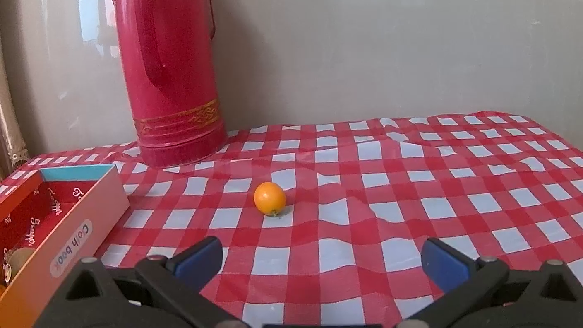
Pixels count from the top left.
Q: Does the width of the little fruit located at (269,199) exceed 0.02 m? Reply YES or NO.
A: YES.
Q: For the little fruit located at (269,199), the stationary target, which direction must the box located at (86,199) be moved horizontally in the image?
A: Right.
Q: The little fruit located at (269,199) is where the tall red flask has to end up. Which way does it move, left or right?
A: Right.
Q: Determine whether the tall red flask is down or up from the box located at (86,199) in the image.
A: Up.
